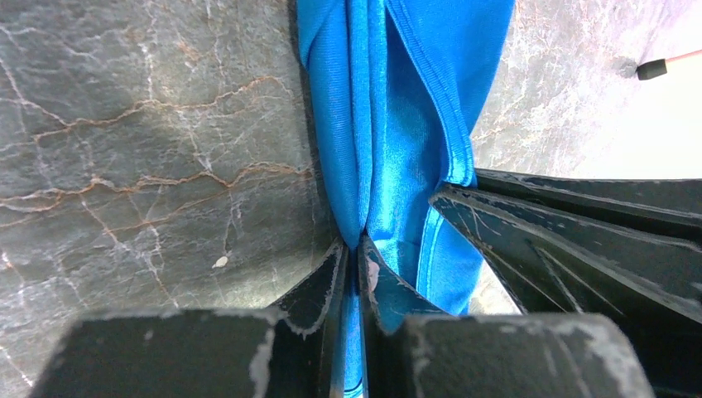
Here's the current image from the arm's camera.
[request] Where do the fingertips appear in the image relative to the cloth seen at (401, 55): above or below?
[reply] In the image, the fingertips are below the cloth seen at (401, 55).
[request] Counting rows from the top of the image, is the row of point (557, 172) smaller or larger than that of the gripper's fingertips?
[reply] The row number is smaller for point (557, 172).
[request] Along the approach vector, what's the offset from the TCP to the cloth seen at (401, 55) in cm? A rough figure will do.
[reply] 4 centimetres along the approach axis.
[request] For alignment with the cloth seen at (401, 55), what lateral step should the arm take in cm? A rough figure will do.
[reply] 2 centimetres right, more or less.
